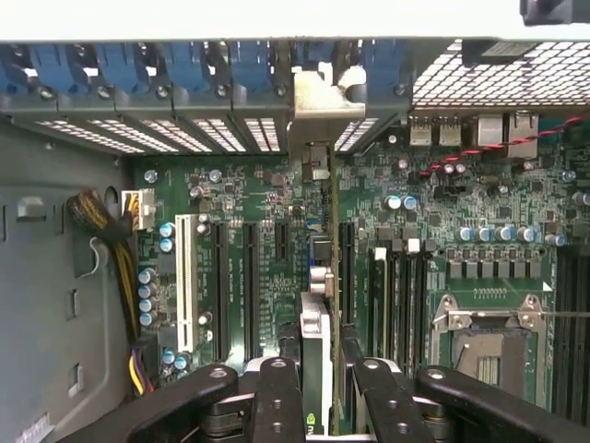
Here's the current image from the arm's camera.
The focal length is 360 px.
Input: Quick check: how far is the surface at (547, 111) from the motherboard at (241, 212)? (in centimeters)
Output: It's about 18.7 centimeters.
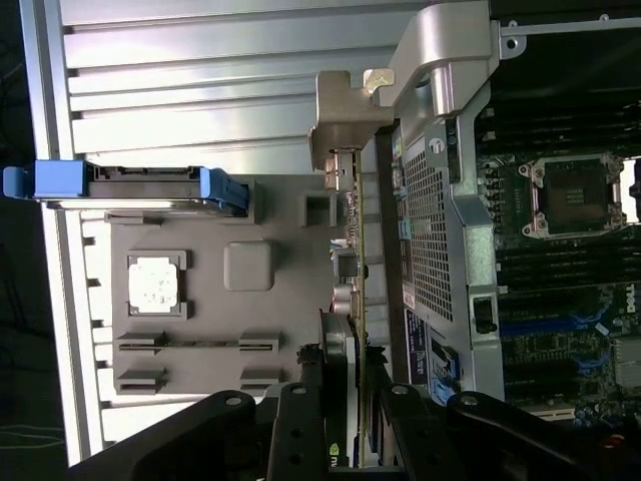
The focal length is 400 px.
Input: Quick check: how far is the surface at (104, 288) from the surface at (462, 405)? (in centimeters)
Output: It's about 36.8 centimeters.
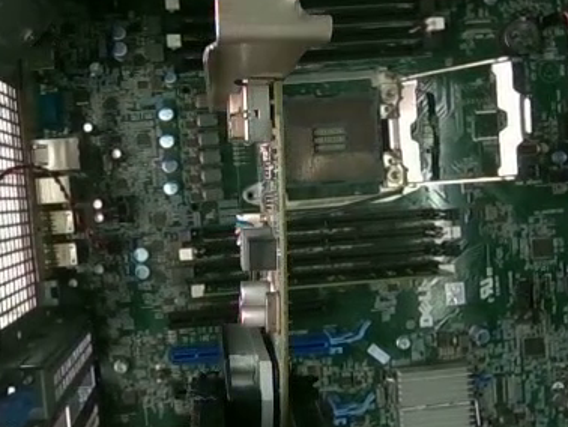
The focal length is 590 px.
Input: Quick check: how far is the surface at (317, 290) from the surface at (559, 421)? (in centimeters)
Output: It's about 16.7 centimeters.
